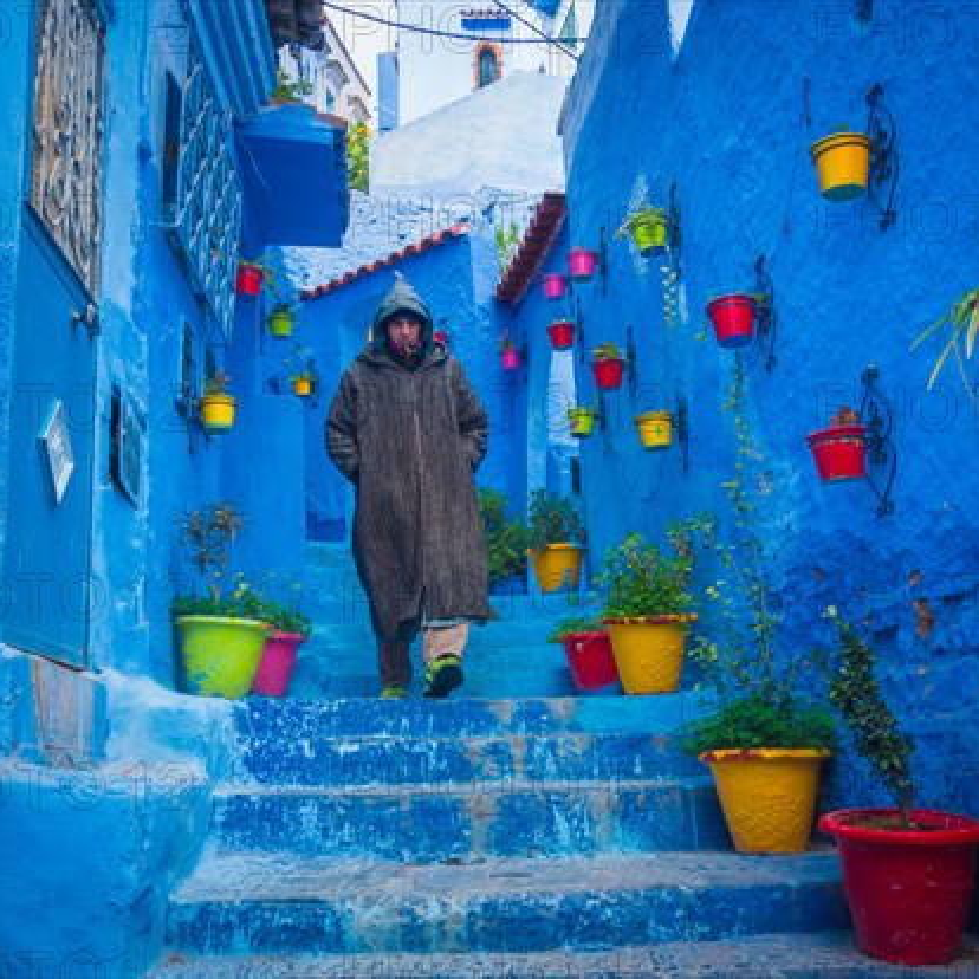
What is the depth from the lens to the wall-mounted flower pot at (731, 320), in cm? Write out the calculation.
Opposite edges: (732, 293), (732, 348)
True size parallel to the image plane: about 22.7 cm
Size in pixels = 348 - 293 = 55 px
Focal length: about 1180 px
Distance = focal length * true size / size in pixels = 1180 * 22.7 / 55 = 487.0 cm
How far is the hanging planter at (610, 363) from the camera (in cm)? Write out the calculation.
Opposite edges: (605, 342), (612, 391)
True size parallel to the image plane: about 30.2 cm
Size in pixels = sqrt((612 - 605)^2 + (391 - 342)^2) = 49 px
Distance = focal length * true size / size in pixels = 1180 * 30.2 / 49 = 727.3 cm
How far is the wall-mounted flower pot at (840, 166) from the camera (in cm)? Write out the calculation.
Opposite edges: (839, 131), (839, 201)
True size parallel to the image plane: about 23.1 cm
Size in pixels = 201 - 131 = 70 px
Distance = focal length * true size / size in pixels = 1180 * 23.1 / 70 = 389.4 cm
